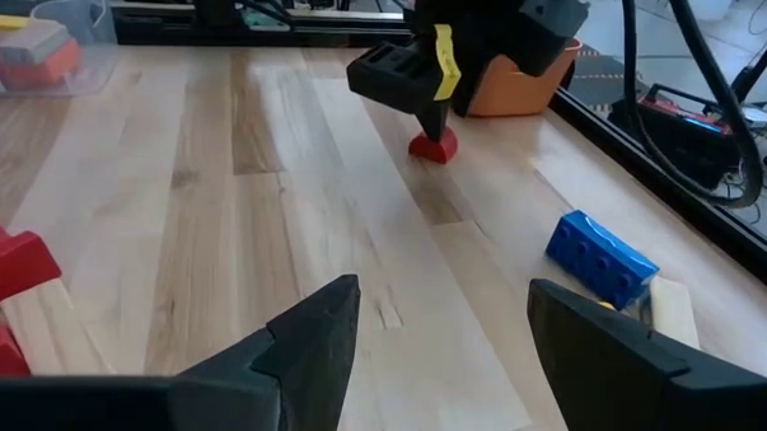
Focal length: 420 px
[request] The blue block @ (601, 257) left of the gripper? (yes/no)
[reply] No
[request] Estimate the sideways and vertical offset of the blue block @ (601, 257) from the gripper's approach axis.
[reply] 0.110 metres right, then 0.055 metres down
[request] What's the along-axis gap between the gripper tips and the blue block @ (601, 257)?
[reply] 0.140 metres
